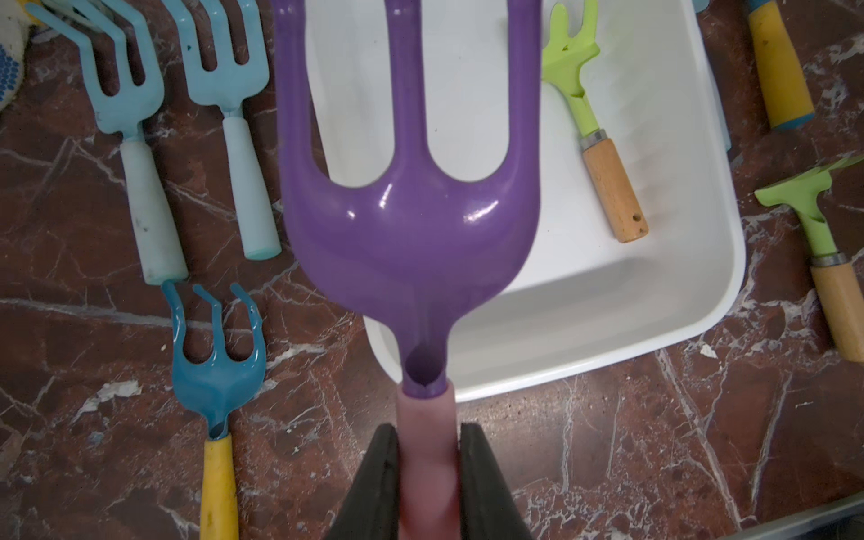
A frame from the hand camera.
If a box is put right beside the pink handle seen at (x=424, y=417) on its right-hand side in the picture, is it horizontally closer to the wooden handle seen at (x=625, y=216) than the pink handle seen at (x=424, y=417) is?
yes

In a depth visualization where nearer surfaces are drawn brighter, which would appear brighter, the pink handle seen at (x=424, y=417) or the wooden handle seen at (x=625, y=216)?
the pink handle

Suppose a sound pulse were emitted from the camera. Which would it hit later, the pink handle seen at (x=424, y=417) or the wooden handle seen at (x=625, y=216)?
the wooden handle

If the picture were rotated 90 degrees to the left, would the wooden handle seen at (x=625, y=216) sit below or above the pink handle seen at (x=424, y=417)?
above

